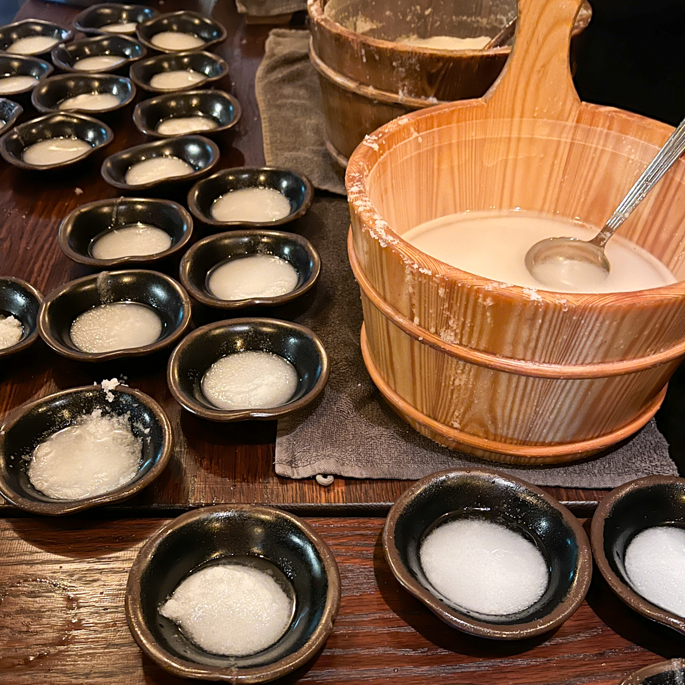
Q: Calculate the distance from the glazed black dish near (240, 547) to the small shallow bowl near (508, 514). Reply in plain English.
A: roughly 126 mm
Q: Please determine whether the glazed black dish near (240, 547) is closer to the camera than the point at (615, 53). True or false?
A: true
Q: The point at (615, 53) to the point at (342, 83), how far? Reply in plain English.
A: I'd say 178 mm.
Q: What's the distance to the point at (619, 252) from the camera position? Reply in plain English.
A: Approximately 511 mm.
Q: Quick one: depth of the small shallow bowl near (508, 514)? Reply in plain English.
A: Somewhere near 449 mm.
